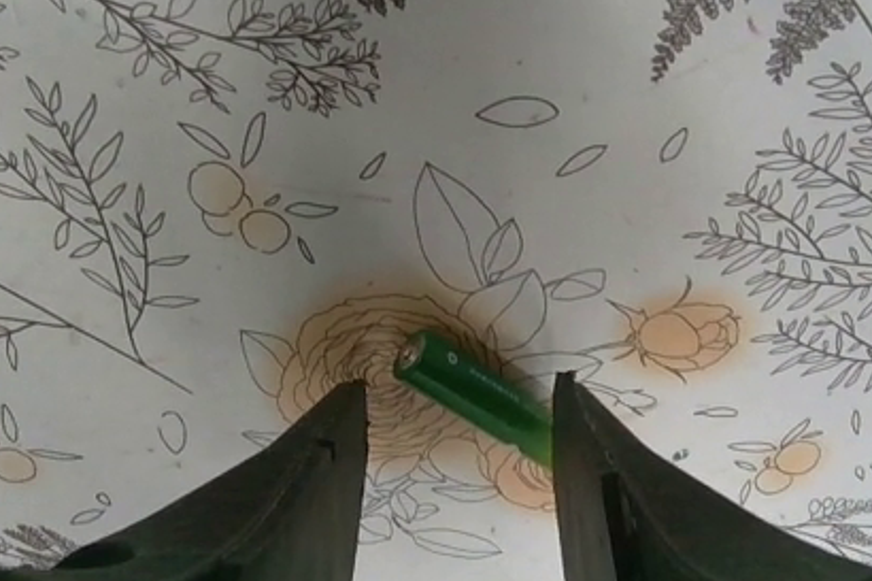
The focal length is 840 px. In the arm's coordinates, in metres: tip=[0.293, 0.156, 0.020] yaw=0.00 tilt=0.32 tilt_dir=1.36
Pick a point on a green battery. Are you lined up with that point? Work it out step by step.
Green battery: pixel (434, 367)
Going straight down, the gripper lands at: (457, 380)
Gap right in the picture ~ -0.004 m
Gap up in the picture ~ 0.003 m
Picture right, in the arm's axes = (cos(yaw), sin(yaw)) = (cos(0.00), sin(0.00)) = (1.000, 0.000)
Picture up, in the arm's axes = (-sin(yaw), cos(yaw)) = (0.000, 1.000)
Move = gap right * picture right + gap up * picture up = -0.004 * (1.000, 0.000) + 0.003 * (0.000, 1.000) = (-0.004, 0.003) m
Target = tip + move = (0.293, 0.156) + (-0.004, 0.003) = (0.289, 0.159) m
Distance to move = sqrt((-0.004)**2 + 0.003**2) = 0.005 m
Lined up (within 0.02 m)? 0.005 < 0.02, so yes
